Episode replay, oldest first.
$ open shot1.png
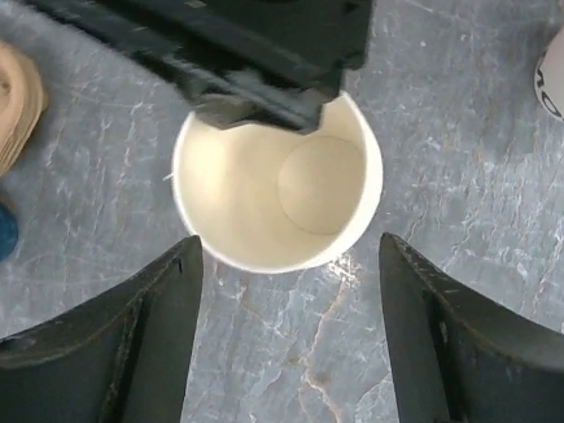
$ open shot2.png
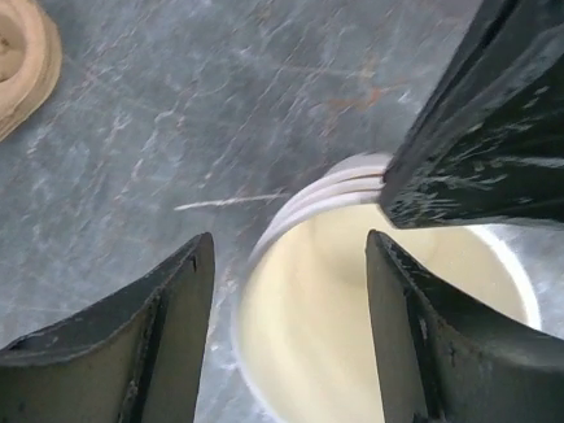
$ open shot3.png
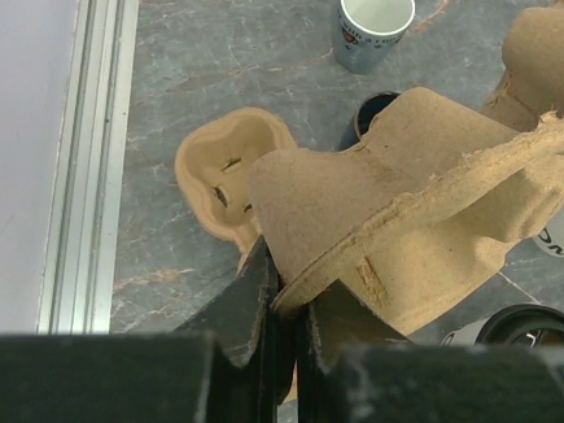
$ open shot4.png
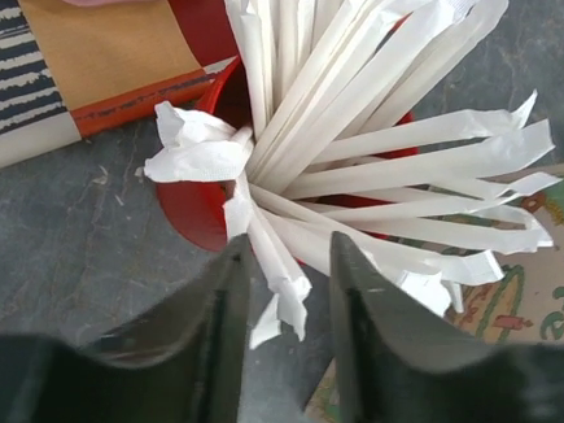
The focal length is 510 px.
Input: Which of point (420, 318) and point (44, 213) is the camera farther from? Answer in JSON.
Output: {"estimate": "point (44, 213)"}
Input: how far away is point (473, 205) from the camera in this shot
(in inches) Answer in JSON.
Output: {"estimate_in": 7}
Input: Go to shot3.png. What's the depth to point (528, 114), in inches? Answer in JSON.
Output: {"estimate_in": 6}
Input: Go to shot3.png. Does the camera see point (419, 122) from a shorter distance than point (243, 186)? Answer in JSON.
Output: {"estimate": true}
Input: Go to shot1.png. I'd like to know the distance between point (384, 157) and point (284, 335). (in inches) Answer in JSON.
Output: {"estimate_in": 6}
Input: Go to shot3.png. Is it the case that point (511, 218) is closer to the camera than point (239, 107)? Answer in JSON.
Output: {"estimate": true}
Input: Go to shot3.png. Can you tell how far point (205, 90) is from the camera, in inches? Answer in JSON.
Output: {"estimate_in": 20}
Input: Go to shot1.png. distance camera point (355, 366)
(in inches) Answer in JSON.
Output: {"estimate_in": 14}
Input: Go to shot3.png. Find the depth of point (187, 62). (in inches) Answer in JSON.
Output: {"estimate_in": 20}
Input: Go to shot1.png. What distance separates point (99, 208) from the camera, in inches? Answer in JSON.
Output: {"estimate_in": 15}
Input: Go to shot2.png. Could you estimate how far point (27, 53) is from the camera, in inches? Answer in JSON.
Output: {"estimate_in": 10}
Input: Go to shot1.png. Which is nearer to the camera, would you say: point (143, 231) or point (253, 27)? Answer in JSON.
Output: {"estimate": "point (253, 27)"}
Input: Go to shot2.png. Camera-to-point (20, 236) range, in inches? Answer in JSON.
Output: {"estimate_in": 12}
